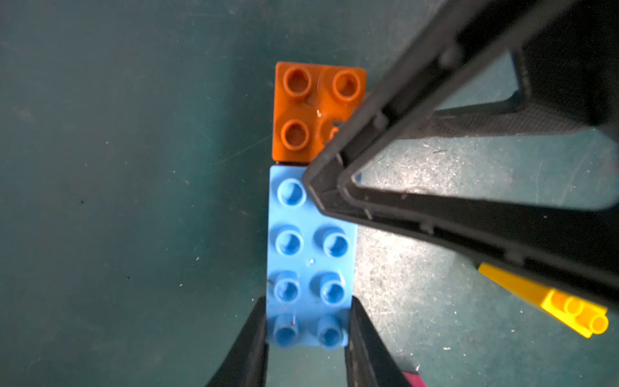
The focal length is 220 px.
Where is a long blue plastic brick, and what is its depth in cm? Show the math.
Pixel: (312, 241)
Opposite edges: (267, 256), (354, 258)
Size in the image = sqrt((354 - 267)**2 + (258 - 256)**2) = 87 px
Actual size ~ 3.4 cm
Depth = focal length * actual size / size in the image = 220 * 3.4 / 87 = 8.6 cm
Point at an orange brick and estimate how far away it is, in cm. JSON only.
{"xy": [319, 92], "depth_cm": 8.3}
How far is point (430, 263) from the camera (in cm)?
13.8
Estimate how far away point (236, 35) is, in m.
0.120
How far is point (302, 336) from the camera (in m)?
0.084
